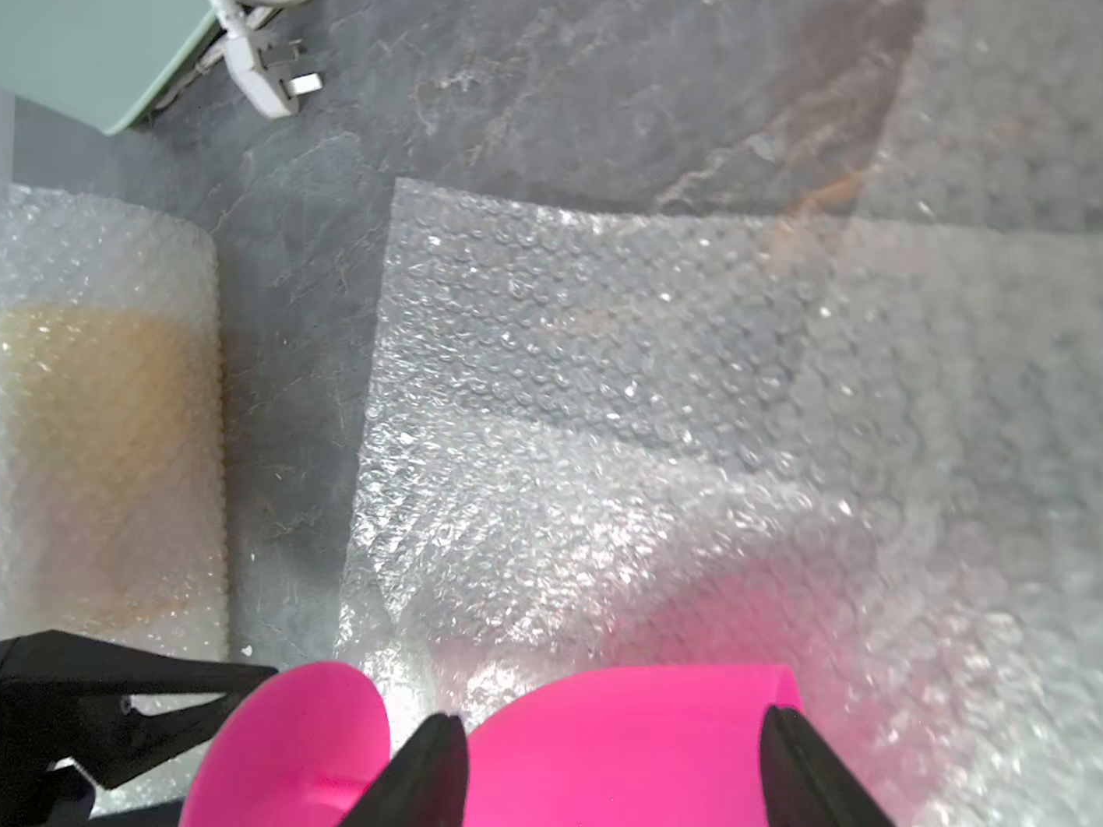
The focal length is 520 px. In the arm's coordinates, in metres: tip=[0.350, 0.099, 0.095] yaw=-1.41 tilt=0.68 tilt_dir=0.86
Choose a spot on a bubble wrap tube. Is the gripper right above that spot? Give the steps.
Bubble wrap tube: pixel (103, 562)
Spot straight below the gripper: (734, 619)
Gap right in the picture ≈ -0.324 m
Gap up in the picture ≈ -0.004 m
Picture right, in the arm's axes = (cos(yaw), sin(yaw)) = (cos(-1.41), sin(-1.41)) = (0.160, -0.987)
Picture up, in the arm's axes = (-sin(yaw), cos(yaw)) = (0.987, 0.160)
Move = gap right · picture right + gap up · picture up = -0.324 · (0.160, -0.987) + (-0.004) · (0.987, 0.160) = (-0.056, 0.319) m
Goal = tip + move = (0.350, 0.099) + (-0.056, 0.319) = (0.294, 0.418) m
Length of the move = √((-0.056)² + 0.319²) = 0.324 m
Lined up (within 0.02 m)? 0.324 ≥ 0.02, so no
